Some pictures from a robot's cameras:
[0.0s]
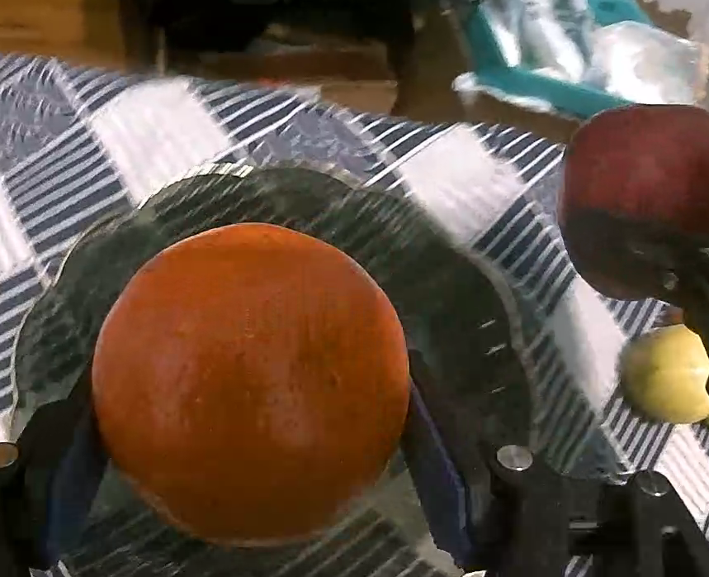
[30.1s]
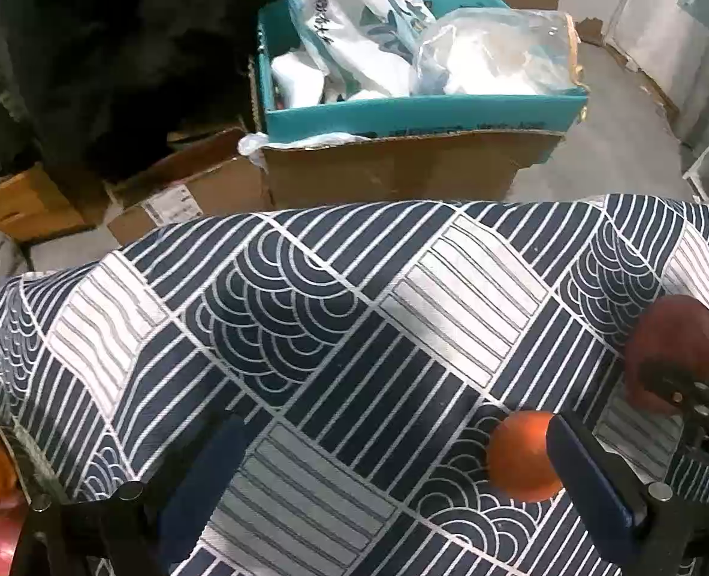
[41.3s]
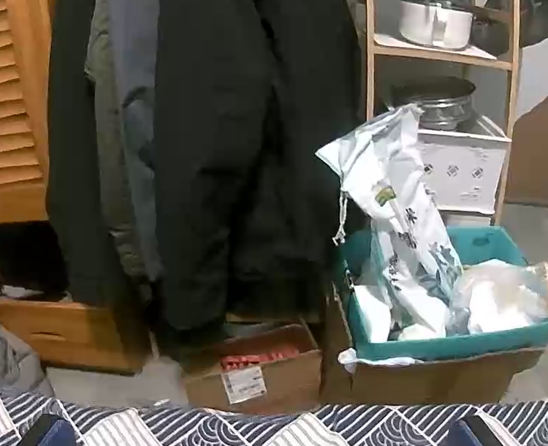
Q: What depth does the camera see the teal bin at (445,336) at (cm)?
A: 60.4 centimeters
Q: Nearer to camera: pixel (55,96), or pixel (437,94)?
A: Pixel (55,96)
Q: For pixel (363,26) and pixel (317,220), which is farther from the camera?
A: Pixel (363,26)
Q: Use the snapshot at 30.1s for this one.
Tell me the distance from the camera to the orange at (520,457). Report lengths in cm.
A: 13.3 centimeters
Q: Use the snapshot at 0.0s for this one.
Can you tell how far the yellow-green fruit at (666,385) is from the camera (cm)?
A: 28.4 centimeters
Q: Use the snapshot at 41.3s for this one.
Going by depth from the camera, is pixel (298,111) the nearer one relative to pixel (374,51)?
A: Yes
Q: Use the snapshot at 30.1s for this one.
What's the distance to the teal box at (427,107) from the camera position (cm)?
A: 30.2 centimeters
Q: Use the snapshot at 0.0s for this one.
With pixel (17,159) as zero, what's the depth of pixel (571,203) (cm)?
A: -13.0 centimeters
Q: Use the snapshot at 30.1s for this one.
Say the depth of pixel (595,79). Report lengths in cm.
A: 98.7 centimeters
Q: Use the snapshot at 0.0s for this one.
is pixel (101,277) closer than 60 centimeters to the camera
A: Yes
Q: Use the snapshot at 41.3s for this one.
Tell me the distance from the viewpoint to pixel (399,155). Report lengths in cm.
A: 69.3 centimeters
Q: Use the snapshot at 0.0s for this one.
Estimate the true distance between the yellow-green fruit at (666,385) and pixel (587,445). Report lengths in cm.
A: 6.7 centimeters
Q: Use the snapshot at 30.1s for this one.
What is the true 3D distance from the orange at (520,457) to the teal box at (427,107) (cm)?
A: 29.2 centimeters
